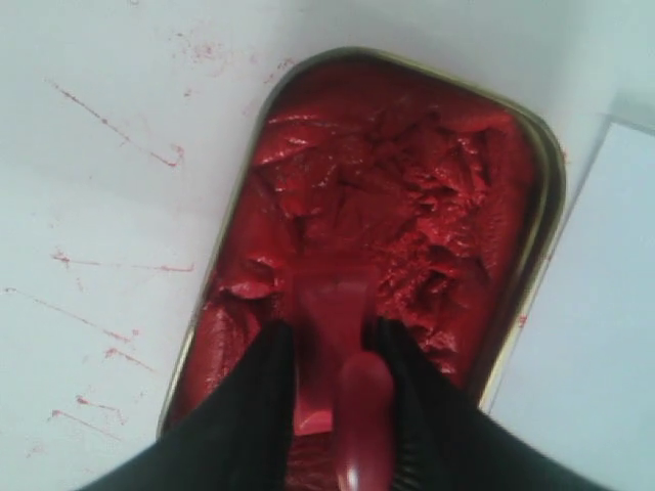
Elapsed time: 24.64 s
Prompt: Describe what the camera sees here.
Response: A rounded rectangular container with a metallic rim holds a glossy, lumpy red substance. Blurry dark gripper parts and a red object are at the bottom of the view. The white surface to the left has thin red streaks and smudges on it.

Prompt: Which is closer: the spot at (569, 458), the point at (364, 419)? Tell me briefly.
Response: The point at (364, 419), it seems.

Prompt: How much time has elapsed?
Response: The elapsed time is 24.64 s.

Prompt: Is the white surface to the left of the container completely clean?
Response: No, it isn't.

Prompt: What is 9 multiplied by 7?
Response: 9 multiplied by 7 is 63.

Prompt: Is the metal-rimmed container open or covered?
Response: Open

